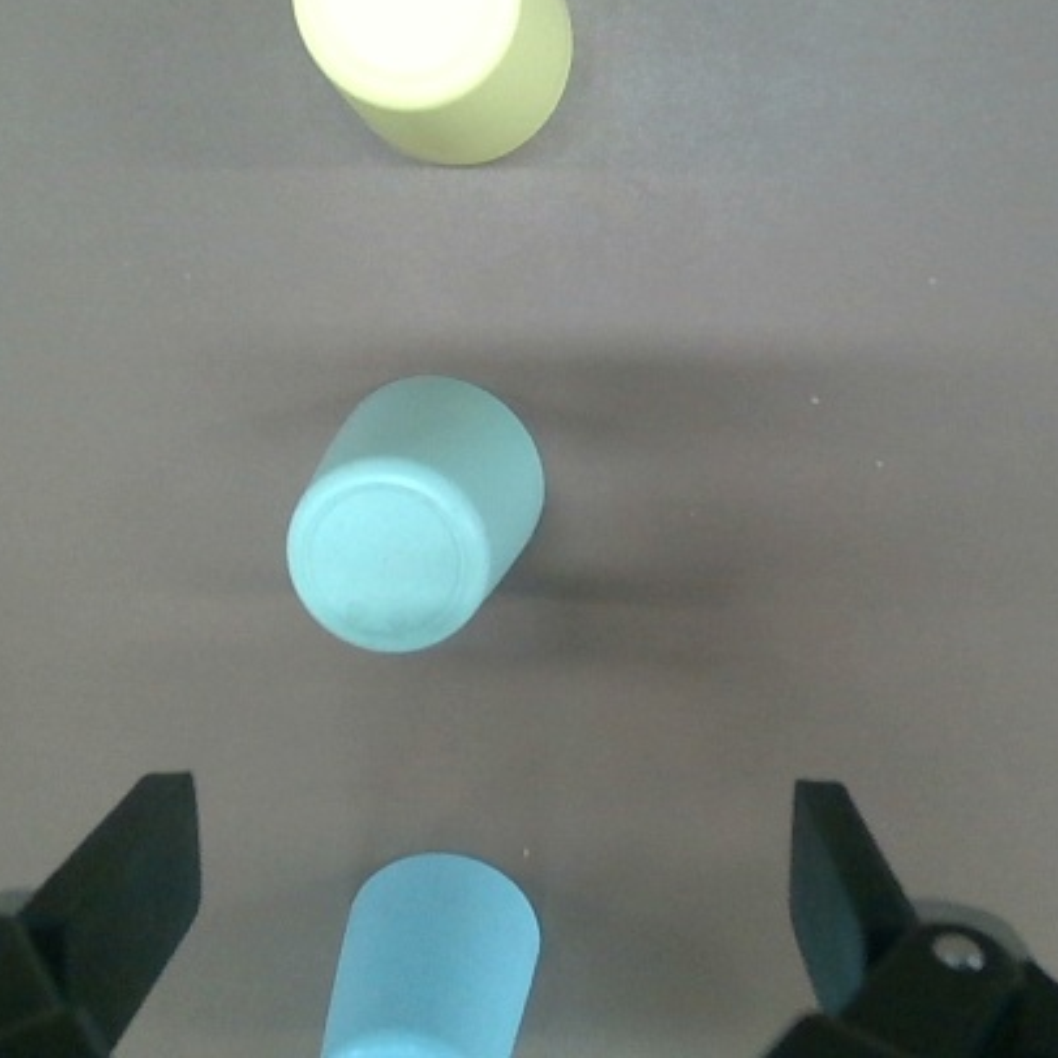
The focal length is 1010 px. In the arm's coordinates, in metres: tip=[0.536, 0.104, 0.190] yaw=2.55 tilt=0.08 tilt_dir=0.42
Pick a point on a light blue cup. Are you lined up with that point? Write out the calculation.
Light blue cup: at (418, 512)
Where the gripper would land: (559, 503)
Error right in the picture ~ -0.034 m
Error up in the picture ~ 0.020 m
Picture right, in the arm's axes = (cos(yaw), sin(yaw)) = (cos(2.55), sin(2.55)) = (-0.830, 0.558)
Picture up, in the arm's axes = (-sin(yaw), cos(yaw)) = (-0.558, -0.830)
Move = error right * picture right + error up * picture up = -0.034 * (-0.830, 0.558) + 0.020 * (-0.558, -0.830) = (0.017, -0.036) m
Target = tip + move = (0.536, 0.104) + (0.017, -0.036) = (0.553, 0.068) m
Distance to move = sqrt(0.017**2 + (-0.036)**2) = 0.040 m
Lined up (within 0.02 m)? 0.040 >= 0.02, so no
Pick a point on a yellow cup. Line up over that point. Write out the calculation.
Yellow cup: at (428, 9)
Where the gripper would land: (559, 503)
Error right in the picture ~ -0.026 m
Error up in the picture ~ 0.146 m
Picture right, in the arm's axes = (cos(yaw), sin(yaw)) = (cos(2.55), sin(2.55)) = (-0.830, 0.558)
Picture up, in the arm's axes = (-sin(yaw), cos(yaw)) = (-0.558, -0.830)
Move = error right * picture right + error up * picture up = -0.026 * (-0.830, 0.558) + 0.146 * (-0.558, -0.830) = (-0.060, -0.136) m
Target = tip + move = (0.536, 0.104) + (-0.060, -0.136) = (0.476, -0.032) m
Distance to move = sqrt((-0.060)**2 + (-0.136)**2) = 0.149 m
Lined up before the move (within 0.02 m)? 0.149 >= 0.02, so no
